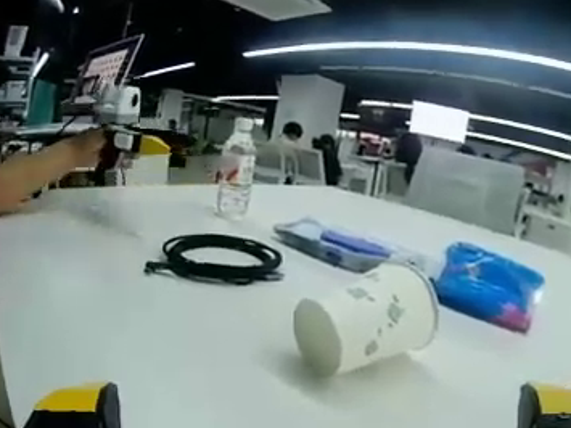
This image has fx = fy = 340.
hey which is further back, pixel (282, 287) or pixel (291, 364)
Pixel (282, 287).

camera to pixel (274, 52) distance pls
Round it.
Approx. 4.8 m.

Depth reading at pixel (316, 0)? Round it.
Approx. 3.2 m.

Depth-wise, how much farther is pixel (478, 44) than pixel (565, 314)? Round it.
Approx. 3.0 m.

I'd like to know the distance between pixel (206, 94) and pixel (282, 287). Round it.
Approx. 5.8 m.

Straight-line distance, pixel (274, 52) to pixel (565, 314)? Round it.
Approx. 5.2 m.

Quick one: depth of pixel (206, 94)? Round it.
Approx. 5.5 m.

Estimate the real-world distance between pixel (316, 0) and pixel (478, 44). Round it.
Approx. 2.0 m.

